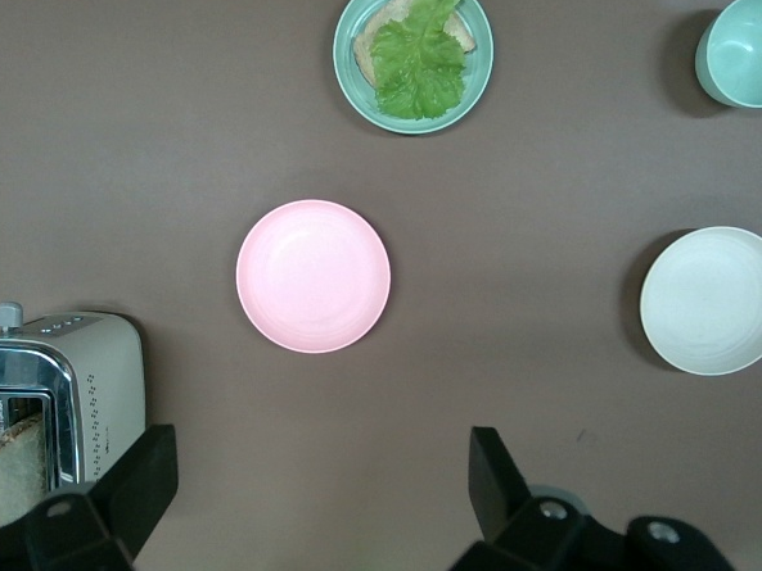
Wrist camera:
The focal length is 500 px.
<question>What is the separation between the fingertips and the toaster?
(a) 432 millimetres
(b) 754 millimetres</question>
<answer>(a) 432 millimetres</answer>
